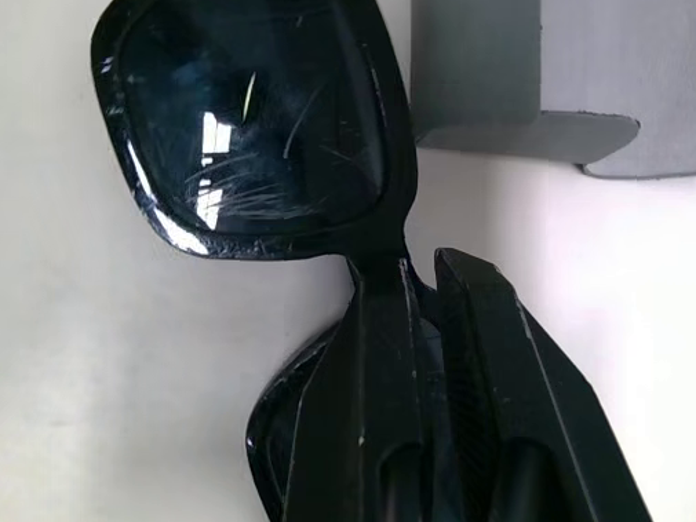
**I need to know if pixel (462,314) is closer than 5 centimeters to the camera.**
No.

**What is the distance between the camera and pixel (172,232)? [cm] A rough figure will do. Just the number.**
9

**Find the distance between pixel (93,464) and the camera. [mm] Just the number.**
103

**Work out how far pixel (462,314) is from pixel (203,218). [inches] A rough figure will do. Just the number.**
2

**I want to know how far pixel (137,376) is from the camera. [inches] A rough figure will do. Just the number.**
4

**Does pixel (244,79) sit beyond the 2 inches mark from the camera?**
Yes.

